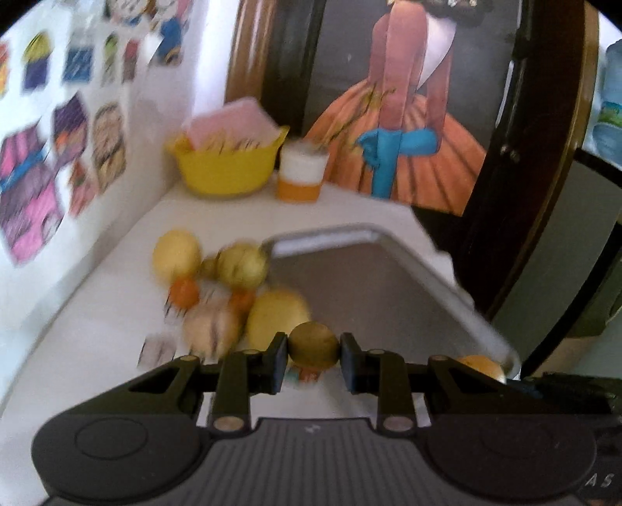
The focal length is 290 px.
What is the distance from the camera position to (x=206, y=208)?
0.43 metres

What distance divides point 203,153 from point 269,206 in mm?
147

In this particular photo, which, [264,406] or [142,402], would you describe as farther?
[264,406]

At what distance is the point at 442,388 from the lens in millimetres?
74

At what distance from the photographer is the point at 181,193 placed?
0.47 meters

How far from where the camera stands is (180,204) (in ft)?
1.43

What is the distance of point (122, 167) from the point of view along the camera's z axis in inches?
11.68

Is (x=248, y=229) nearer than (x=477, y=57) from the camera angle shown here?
Yes

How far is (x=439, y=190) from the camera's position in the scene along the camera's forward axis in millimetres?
846

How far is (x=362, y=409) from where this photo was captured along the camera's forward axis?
20.4 cm

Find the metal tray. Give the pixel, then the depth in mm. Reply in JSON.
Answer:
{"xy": [389, 296], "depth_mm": 328}

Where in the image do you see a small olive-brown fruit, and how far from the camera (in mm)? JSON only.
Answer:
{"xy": [313, 347], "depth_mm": 134}

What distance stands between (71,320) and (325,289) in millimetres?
281

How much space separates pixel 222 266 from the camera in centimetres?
26.4

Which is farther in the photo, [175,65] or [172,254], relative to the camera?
[175,65]

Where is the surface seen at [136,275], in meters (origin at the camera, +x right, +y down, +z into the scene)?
(-0.200, 0.006, 0.284)

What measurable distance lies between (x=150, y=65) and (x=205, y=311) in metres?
0.36

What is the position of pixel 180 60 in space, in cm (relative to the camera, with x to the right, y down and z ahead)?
(-23.3, -36.9, 36.9)
